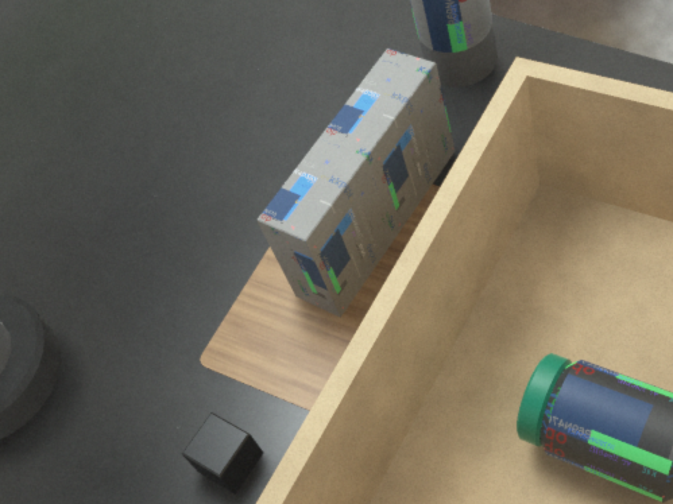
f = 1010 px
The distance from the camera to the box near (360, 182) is 67.9 cm.
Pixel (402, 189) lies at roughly 73.4 cm from the camera.
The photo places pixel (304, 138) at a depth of 83.2 cm.
